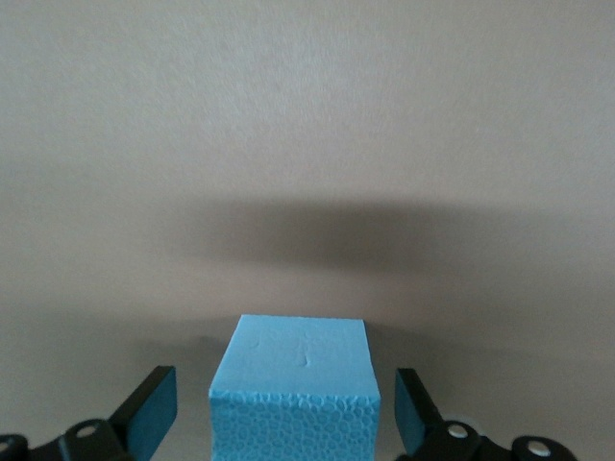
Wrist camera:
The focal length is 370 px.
Relative to the camera, the blue block located at column 293, row 384 sits at a depth of 12.9 cm.
Relative to the jaws, the side-to-side position of the blue block located at column 293, row 384 is 0.5 cm right.
